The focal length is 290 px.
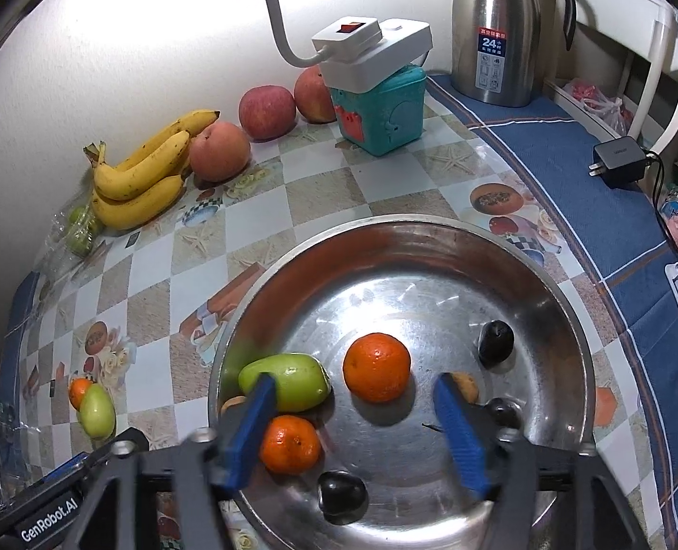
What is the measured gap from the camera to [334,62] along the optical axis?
19.0 cm

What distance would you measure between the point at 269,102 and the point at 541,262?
335 millimetres

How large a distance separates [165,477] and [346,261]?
0.17 m

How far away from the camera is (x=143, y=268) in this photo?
27.4 cm

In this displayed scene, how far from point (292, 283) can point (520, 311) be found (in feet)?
0.52

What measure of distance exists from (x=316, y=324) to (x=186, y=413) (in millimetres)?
129

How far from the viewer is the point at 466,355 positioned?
0.568 ft

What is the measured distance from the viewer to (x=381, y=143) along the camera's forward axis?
0.27 meters

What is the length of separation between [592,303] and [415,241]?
0.15m

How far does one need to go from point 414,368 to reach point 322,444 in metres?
0.08

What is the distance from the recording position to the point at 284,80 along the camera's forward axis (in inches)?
13.73

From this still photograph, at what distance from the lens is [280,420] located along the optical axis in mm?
150

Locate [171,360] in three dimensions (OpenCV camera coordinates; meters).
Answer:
(-0.145, 0.069, 0.214)

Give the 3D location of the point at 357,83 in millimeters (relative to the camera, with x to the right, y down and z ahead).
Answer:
(12, -157, 201)

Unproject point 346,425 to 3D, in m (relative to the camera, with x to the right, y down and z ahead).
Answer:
(0.004, 0.094, 0.166)

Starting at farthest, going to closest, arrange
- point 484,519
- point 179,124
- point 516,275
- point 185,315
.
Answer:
point 179,124 > point 185,315 > point 516,275 > point 484,519

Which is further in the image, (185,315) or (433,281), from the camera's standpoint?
(185,315)

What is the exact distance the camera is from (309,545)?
11.1cm

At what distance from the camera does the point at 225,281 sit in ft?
0.79

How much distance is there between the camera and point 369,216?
0.798 feet

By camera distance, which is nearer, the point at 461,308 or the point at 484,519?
the point at 484,519

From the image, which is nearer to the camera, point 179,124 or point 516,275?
point 516,275

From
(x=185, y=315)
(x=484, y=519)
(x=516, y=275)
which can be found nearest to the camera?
(x=484, y=519)
